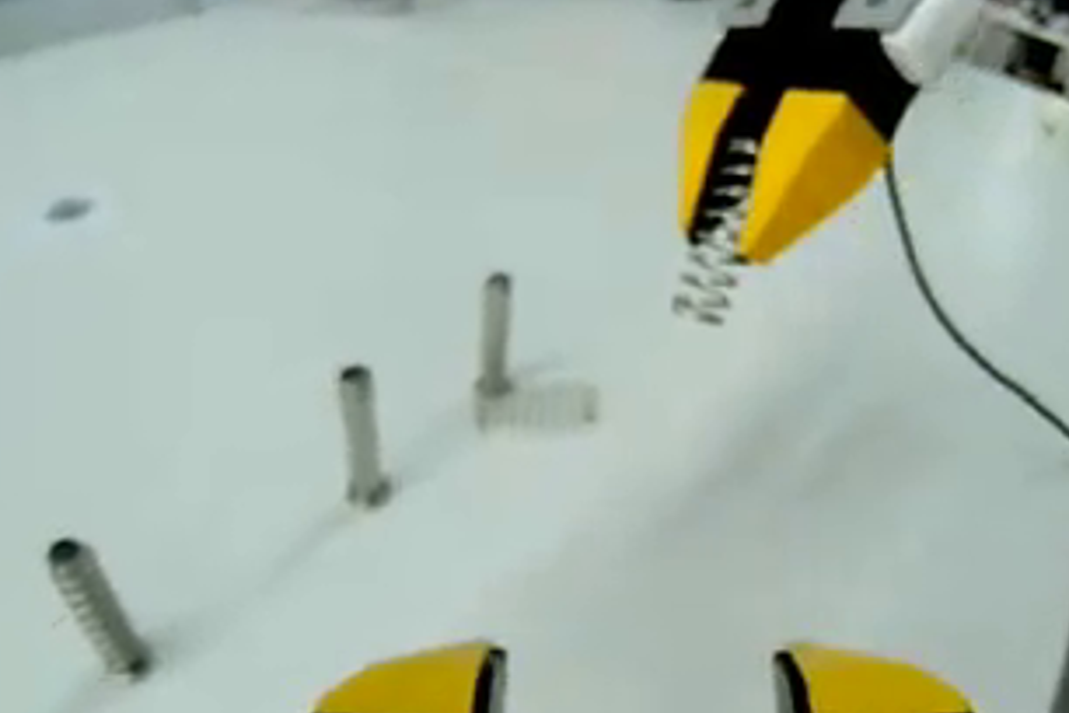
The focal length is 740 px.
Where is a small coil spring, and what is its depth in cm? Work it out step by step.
Pixel: (710, 267)
Edges: (696, 321), (746, 142)
Apparent size = √((746 − 696)² + (321 − 142)²) = 186 px
True size ≈ 5.1 cm
Depth = focal length × true size ÷ apparent size = 740 × 5.1 ÷ 186 = 20.3 cm
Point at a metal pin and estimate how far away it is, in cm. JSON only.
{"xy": [75, 567], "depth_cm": 14.6}
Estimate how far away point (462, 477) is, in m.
0.276
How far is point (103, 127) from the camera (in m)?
0.517
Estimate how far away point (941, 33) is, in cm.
17.2
